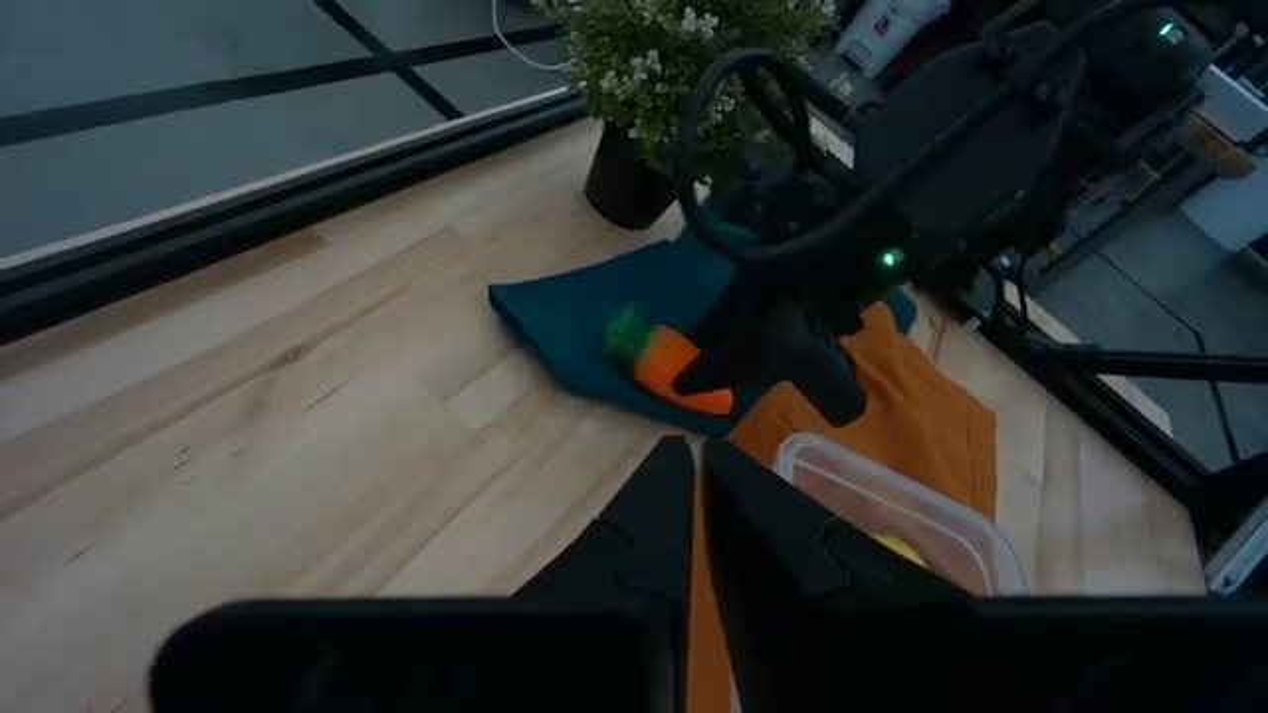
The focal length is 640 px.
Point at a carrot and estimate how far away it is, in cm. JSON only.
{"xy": [654, 349], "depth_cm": 38.2}
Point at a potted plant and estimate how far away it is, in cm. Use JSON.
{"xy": [644, 42], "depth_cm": 37.1}
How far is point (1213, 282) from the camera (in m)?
4.577
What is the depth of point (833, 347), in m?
0.287
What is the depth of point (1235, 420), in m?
3.320
